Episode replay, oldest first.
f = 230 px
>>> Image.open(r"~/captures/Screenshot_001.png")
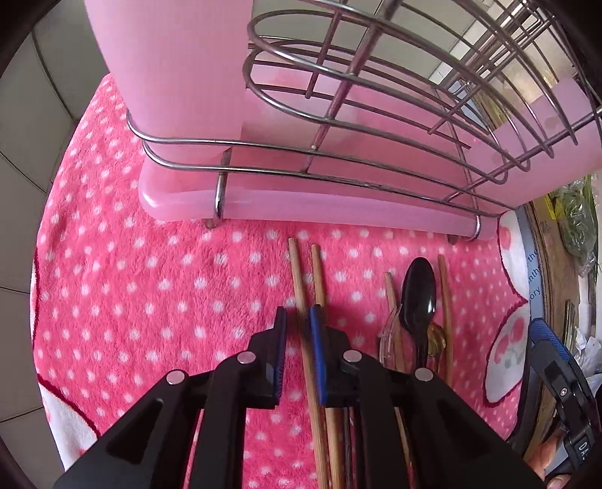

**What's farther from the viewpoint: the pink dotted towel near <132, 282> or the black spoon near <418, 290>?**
the black spoon

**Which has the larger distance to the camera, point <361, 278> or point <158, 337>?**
point <361, 278>

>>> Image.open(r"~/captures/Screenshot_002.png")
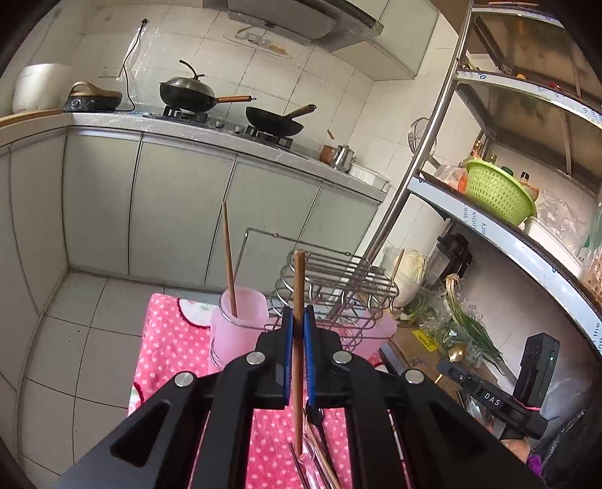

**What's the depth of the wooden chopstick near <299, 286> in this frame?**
11.7 centimetres

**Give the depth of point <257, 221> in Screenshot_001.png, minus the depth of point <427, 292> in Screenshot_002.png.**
-49.7 centimetres

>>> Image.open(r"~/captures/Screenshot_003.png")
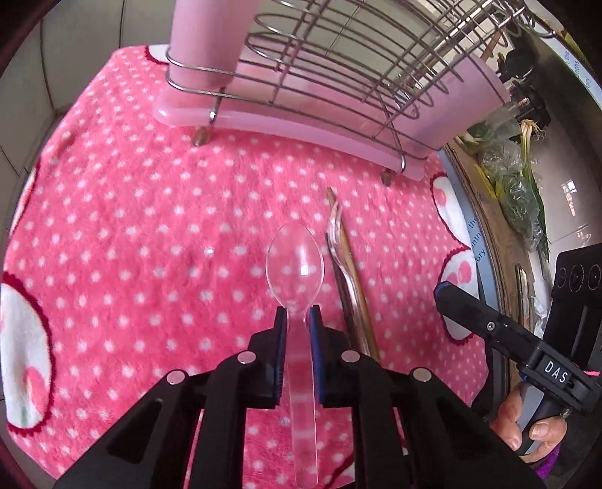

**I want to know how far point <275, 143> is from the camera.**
18.6 centimetres

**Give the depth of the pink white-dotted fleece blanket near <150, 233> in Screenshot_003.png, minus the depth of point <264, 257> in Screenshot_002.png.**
-101.1 centimetres

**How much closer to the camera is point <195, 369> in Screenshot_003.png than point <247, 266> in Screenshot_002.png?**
101.6 centimetres

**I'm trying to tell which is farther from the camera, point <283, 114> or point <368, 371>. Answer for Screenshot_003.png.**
point <283, 114>

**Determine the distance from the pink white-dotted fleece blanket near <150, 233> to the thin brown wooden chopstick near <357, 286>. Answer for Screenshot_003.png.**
14.4 centimetres

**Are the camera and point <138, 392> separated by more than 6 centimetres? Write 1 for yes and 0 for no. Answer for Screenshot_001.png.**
1

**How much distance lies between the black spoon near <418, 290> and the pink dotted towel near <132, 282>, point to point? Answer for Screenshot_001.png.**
17.9 centimetres

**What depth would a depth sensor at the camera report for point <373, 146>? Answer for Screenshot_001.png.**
12.5 centimetres

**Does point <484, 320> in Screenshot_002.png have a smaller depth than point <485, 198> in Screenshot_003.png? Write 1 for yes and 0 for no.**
0

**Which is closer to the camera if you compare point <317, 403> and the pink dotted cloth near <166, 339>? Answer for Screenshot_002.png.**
point <317, 403>

